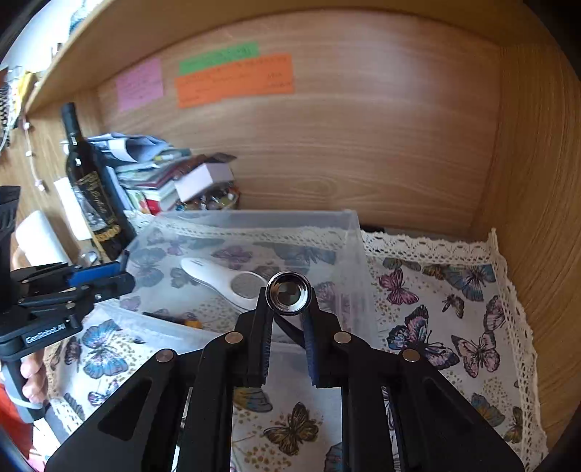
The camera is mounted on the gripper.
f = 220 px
**Tell me the distance from the camera to the spot at (420, 71). Use a full sentence.**
Looking through the camera, the spot at (420, 71) is about 191mm away.

**Measure how far the spot at (475, 224) and the spot at (305, 141) are from each other. Use a full sentence.**
A string stretched from the spot at (475, 224) to the spot at (305, 141) would measure 316mm.

**Find the depth of the spot at (232, 199). Use a full sentence.**
The spot at (232, 199) sits 342mm from the camera.

